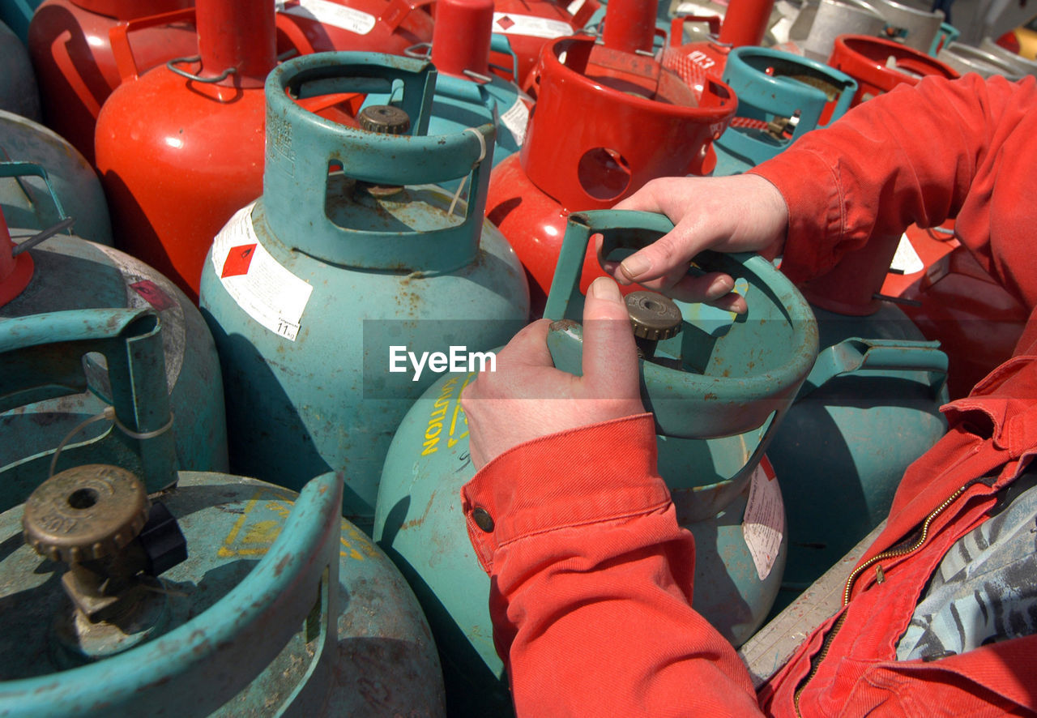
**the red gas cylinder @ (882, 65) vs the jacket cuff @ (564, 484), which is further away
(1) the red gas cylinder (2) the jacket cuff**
(1) the red gas cylinder

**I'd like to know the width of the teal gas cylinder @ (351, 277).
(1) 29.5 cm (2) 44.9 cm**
(1) 29.5 cm

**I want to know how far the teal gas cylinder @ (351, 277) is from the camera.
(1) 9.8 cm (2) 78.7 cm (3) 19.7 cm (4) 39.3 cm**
(2) 78.7 cm

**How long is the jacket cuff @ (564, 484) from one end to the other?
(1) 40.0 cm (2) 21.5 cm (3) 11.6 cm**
(3) 11.6 cm

